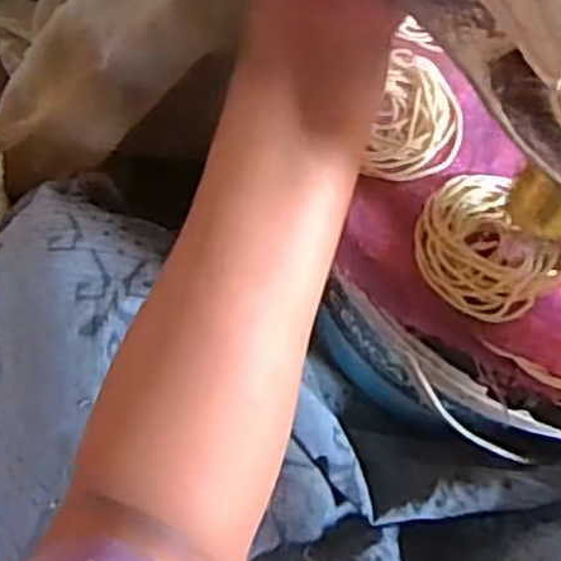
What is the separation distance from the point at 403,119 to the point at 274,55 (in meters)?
0.121

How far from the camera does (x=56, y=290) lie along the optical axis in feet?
1.542

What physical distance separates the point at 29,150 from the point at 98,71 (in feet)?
0.342

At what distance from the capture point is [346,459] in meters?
0.547

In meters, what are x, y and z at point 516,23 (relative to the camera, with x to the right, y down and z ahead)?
(0.061, -0.068, 0.215)

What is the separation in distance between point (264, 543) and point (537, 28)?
0.367 metres

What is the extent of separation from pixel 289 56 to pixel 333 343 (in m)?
0.354

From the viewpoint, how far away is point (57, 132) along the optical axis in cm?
67.9

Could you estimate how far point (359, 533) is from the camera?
0.563 metres

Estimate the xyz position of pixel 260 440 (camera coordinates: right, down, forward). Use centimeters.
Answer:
(-1.0, 6.5, 33.6)

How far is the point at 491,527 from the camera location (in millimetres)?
562

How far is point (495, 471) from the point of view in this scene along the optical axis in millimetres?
549

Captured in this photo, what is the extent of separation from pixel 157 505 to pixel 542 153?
7.60 inches

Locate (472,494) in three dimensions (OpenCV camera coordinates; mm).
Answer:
(123, 139, 548)

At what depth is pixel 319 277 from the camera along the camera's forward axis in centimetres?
33.8

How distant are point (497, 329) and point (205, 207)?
0.496 feet

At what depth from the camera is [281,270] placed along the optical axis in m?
0.320

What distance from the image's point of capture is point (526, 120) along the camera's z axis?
0.861 ft
